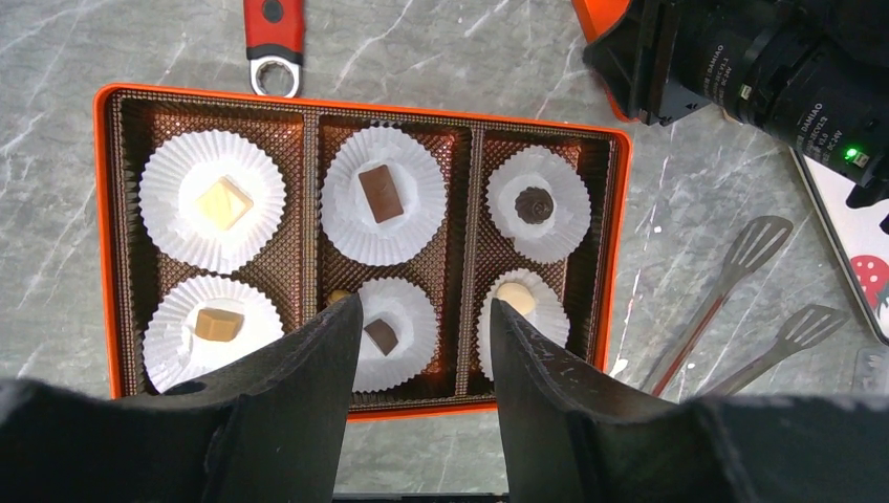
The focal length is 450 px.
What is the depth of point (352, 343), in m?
0.132
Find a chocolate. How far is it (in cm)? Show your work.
Position in the image: (377, 183)
Edge pixels: (372, 169), (391, 218)
Span in the image = sqrt((391 - 372)^2 + (218 - 169)^2) = 53 px
Real span ≈ 3.5 cm
Depth = focal length * real span / span in the image = 450 * 3.5 / 53 = 29.7 cm
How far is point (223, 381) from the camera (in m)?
0.079
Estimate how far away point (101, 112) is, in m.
0.233
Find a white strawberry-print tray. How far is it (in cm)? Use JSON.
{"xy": [860, 238], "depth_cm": 45.7}
